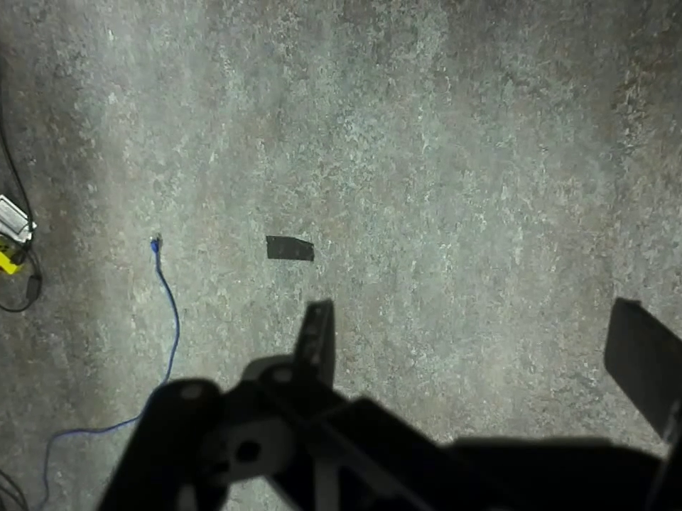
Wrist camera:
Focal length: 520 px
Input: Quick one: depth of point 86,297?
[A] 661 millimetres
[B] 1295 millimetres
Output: B
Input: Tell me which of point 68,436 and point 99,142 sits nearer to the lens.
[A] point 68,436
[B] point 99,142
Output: B
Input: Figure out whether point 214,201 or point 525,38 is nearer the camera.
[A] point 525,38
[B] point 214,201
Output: A
